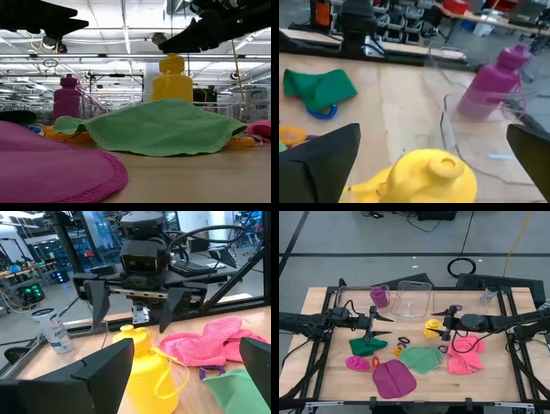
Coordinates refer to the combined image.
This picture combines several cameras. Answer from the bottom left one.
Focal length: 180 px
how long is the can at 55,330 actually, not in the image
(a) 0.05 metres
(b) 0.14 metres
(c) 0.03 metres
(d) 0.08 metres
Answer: (b)
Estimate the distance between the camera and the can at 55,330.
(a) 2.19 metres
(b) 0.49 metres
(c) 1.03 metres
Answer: (b)
